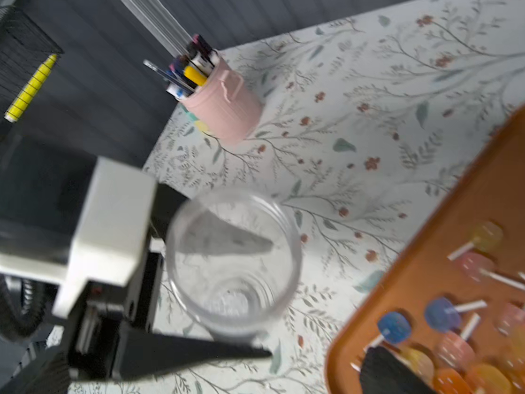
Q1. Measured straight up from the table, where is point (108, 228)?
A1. 269mm.

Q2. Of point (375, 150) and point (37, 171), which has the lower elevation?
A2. Point (375, 150).

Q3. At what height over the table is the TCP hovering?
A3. 230mm.

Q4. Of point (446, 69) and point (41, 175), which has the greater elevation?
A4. Point (41, 175).

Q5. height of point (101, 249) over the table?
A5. 269mm.

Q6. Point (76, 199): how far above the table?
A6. 279mm.

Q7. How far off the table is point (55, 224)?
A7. 282mm.

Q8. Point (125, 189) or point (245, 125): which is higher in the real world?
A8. Point (125, 189).

